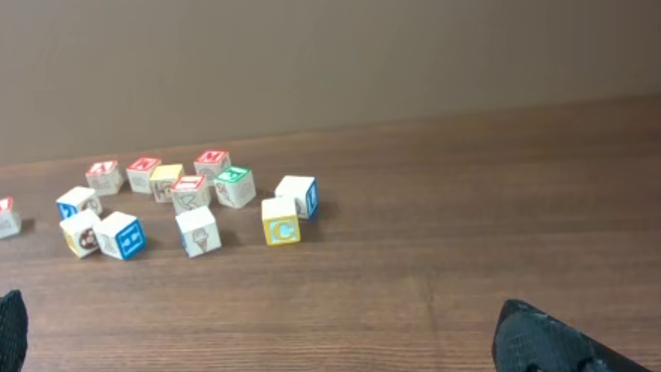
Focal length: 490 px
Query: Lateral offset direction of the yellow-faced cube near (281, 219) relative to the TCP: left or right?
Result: right
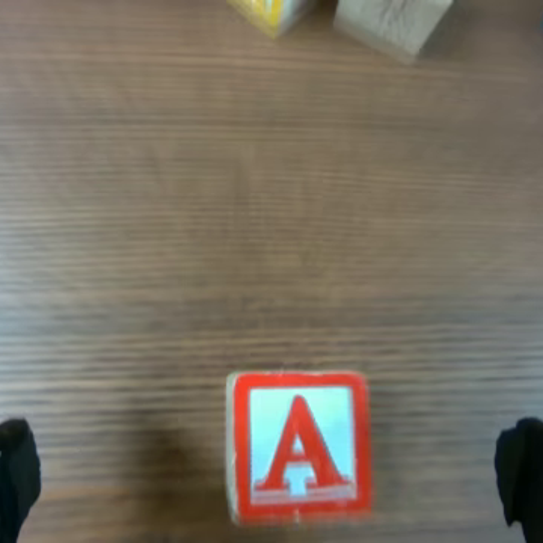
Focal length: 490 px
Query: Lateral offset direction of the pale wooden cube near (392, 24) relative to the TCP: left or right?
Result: right
